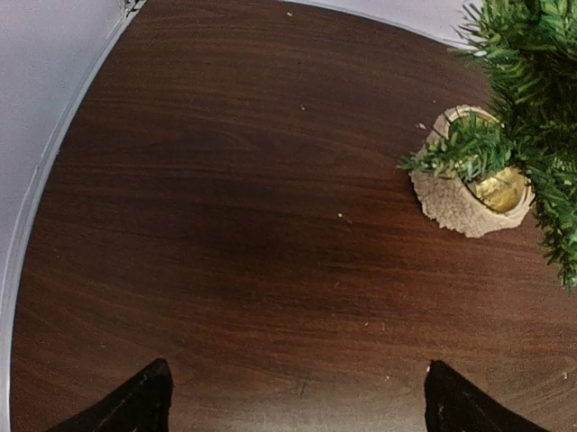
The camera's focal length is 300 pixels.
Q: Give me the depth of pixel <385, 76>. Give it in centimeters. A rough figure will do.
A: I'd estimate 30 cm.
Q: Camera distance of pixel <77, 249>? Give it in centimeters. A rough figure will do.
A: It's roughly 21 cm from the lens.
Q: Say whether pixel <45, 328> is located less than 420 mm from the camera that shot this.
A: Yep.
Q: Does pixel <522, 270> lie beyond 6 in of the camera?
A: Yep.
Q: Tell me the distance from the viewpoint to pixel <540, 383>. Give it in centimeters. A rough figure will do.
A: Somewhere near 23 cm.
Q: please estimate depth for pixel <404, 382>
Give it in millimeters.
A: Roughly 216 mm.
